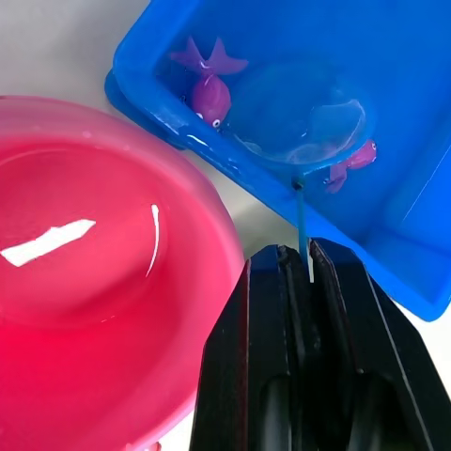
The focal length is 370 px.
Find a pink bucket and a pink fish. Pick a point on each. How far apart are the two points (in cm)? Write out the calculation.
Pink bucket: at (110, 256), depth ≈ 16.1 cm
Pink fish: at (210, 102), depth ≈ 15.4 cm
Gap in the image plane ≈ 8.0 cm
Depth gap = 16.1 − 15.4 = 0.7 cm
Distance = √(gap in the image plane² + depth gap²) = √(8.0² + 0.7²) = 8.0 cm
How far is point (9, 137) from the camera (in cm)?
9.7
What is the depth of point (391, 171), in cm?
22.1
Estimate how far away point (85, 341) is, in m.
0.159
